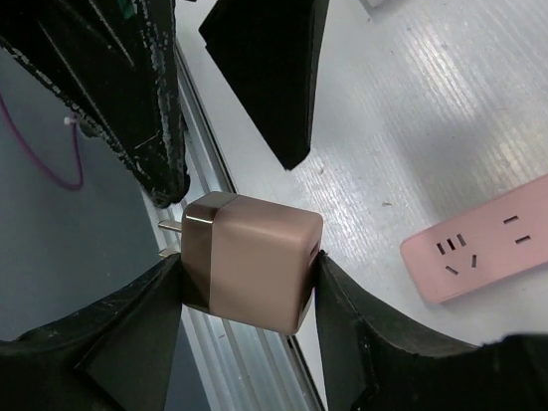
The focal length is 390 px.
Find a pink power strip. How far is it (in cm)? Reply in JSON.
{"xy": [520, 231], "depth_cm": 22.2}
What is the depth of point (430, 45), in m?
0.28
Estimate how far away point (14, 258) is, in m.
0.51
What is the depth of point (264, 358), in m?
0.32
